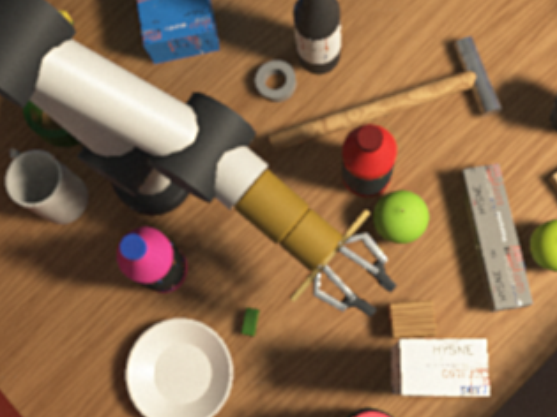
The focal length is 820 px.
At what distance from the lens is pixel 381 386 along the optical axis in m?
1.068

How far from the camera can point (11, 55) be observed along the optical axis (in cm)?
76.1

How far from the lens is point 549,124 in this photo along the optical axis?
1.128m

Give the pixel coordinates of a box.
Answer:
(439, 368)

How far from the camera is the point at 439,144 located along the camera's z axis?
1.134 meters

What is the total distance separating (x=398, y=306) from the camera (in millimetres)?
1055

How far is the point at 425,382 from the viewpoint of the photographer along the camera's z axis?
89.6cm

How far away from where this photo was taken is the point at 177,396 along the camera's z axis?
3.541ft

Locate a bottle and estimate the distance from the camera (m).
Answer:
(368,159), 0.996 m

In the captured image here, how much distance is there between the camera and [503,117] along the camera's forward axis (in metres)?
1.135
